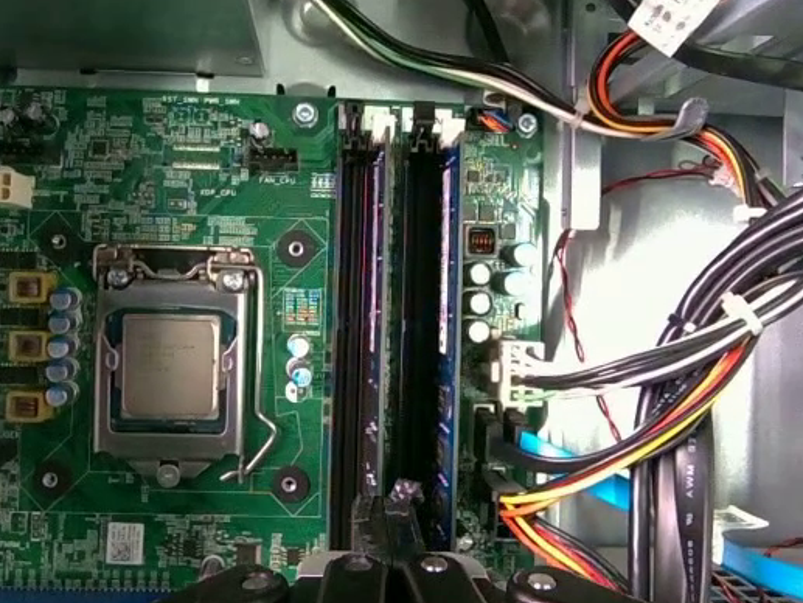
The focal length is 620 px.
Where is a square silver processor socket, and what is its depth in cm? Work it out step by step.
Position in the image: (170, 350)
Endpoints: (170, 314), (170, 420)
Size in pixels = 420 - 314 = 106 px
Actual size ≈ 3.3 cm
Depth = focal length * actual size / size in pixels = 620 * 3.3 / 106 = 19.3 cm
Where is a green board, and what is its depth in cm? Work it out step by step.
Position in the image: (132, 167)
Endpoints: (93, 92), (93, 588)
Size in pixels = 588 - 92 = 496 px
Actual size ≈ 15.8 cm
Depth = focal length * actual size / size in pixels = 620 * 15.8 / 496 = 19.8 cm
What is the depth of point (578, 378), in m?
0.162
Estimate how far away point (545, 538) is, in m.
0.166
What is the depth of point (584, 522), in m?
0.217
